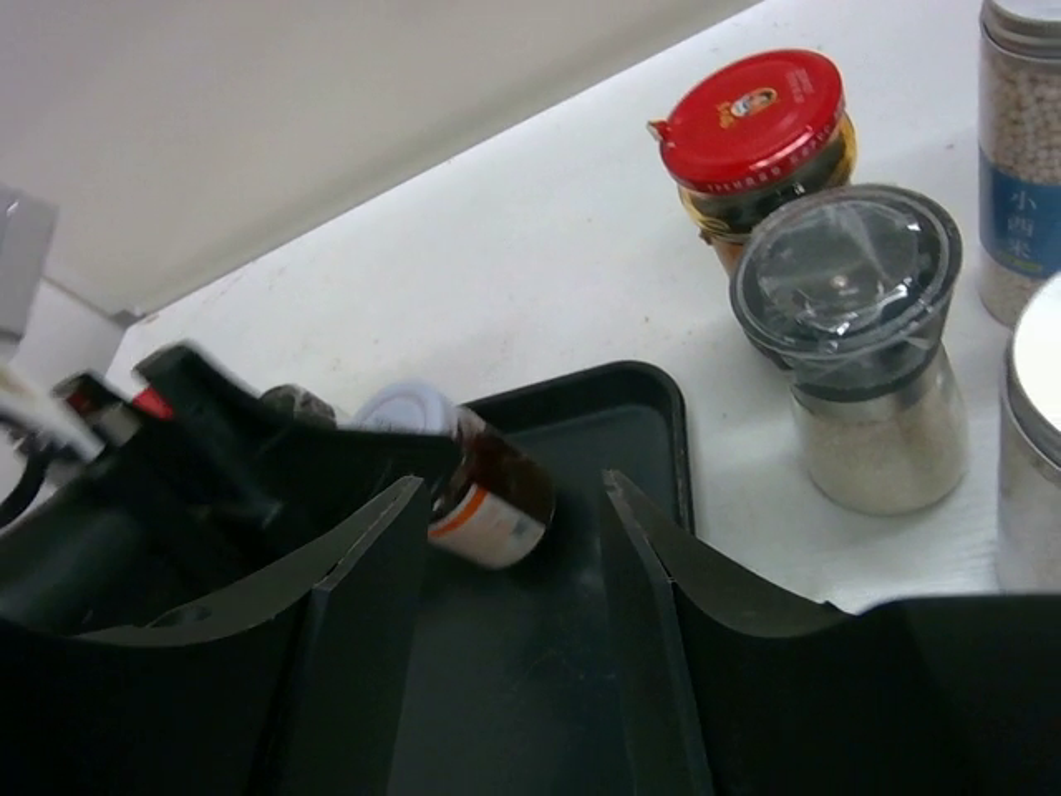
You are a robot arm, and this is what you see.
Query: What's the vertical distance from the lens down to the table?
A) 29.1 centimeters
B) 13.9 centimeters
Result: A) 29.1 centimeters
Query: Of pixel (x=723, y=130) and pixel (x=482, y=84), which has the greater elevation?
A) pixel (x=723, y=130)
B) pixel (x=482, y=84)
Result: A) pixel (x=723, y=130)
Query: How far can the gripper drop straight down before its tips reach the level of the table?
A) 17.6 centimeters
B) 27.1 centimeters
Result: A) 17.6 centimeters
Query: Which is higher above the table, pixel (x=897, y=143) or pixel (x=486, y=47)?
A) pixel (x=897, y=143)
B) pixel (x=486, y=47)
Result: B) pixel (x=486, y=47)
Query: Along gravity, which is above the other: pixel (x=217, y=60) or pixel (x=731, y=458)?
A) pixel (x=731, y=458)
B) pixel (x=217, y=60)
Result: B) pixel (x=217, y=60)
